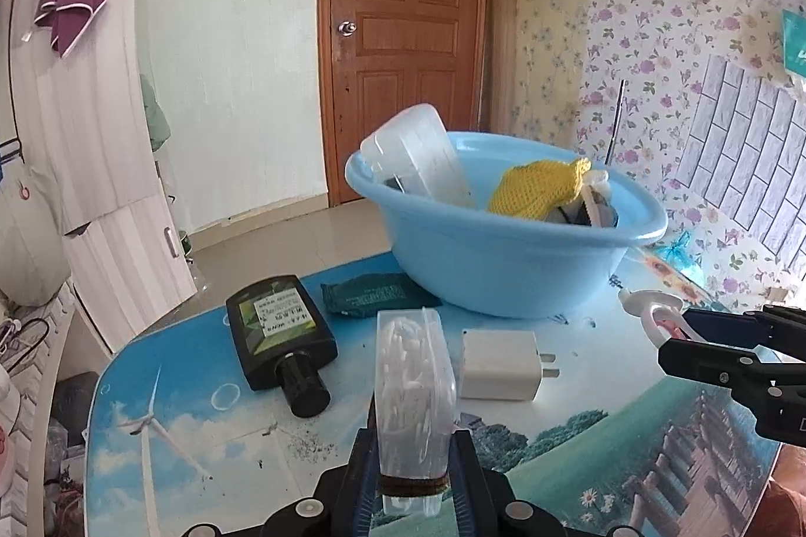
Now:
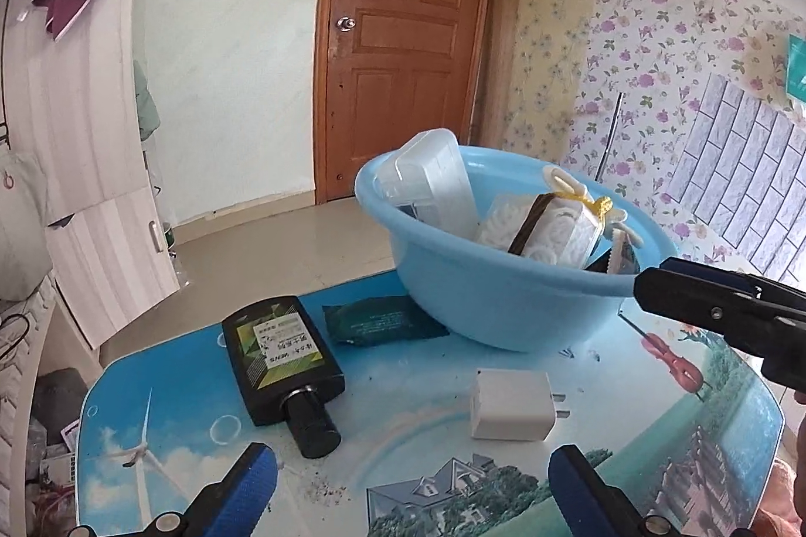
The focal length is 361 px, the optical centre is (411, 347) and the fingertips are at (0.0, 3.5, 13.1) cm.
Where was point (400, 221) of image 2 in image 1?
[383, 191]
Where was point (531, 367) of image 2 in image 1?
[520, 329]
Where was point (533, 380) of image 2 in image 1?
[519, 339]
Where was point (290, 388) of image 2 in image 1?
[284, 351]
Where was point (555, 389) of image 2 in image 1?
[543, 348]
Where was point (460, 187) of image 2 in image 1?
[445, 159]
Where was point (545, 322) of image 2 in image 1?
[534, 285]
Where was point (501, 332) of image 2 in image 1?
[492, 299]
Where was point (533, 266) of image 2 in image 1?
[513, 222]
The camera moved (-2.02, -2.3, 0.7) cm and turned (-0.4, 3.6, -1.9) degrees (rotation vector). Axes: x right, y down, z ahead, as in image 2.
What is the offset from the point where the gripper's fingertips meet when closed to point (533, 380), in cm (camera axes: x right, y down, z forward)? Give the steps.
In image 1: (519, 339)
Lens distortion: small
Corrected for the turn = (519, 339) rotated by (0.4, -3.6, 1.9) degrees = (495, 340)
Disparity in y = 340 - 380 = -40 px
Pixels from centre = 340 - 347 = -7 px
Depth = (focal length * move down - pixels from centre * move ahead) / disparity = (361 * (-2.3) - (-7) * 0.7) / (-40) = (-830.3 - (-4.9)) / (-40) = -825.4 / (-40) = 20.6 cm
Right of the camera ≈ 7.3 cm
Down from the camera ≈ 2.0 cm
Offset = (right, down, depth) - fingertips = (7.3, 2.0, 20.6) - (0.0, 3.5, 13.1) = (7.3, -1.5, 7.5) cm
Between the fingers? no
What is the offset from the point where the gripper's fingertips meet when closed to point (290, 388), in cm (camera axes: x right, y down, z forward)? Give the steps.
In image 1: (284, 351)
Lens distortion: small
Corrected for the turn = (284, 351) rotated by (0.4, -3.6, 1.9) degrees = (258, 344)
Disparity in y = 344 - 388 = -44 px
Pixels from centre = 344 - 347 = -3 px
Depth = (focal length * move down - pixels from centre * move ahead) / disparity = (361 * (-2.3) - (-3) * 0.7) / (-44) = (-830.3 - (-2.1)) / (-44) = -828.2 / (-44) = 18.8 cm
Right of the camera ≈ -6.6 cm
Down from the camera ≈ 2.2 cm
Offset = (right, down, depth) - fingertips = (-6.6, 2.2, 18.8) - (0.0, 3.5, 13.1) = (-6.6, -1.3, 5.7) cm
Between the fingers? no
